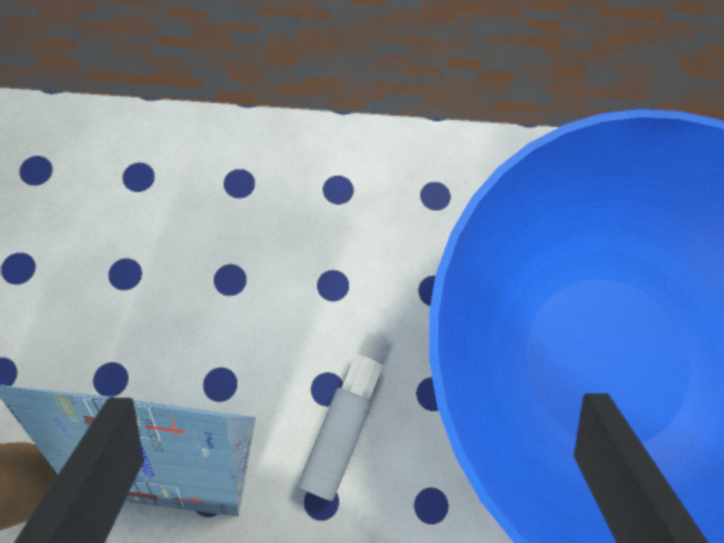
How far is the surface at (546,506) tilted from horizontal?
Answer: about 53°
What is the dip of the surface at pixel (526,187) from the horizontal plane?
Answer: about 64°
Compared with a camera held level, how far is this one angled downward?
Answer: about 76°
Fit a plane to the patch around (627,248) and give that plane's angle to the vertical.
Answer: about 53°
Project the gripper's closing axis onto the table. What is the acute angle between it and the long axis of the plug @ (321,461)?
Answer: about 67°
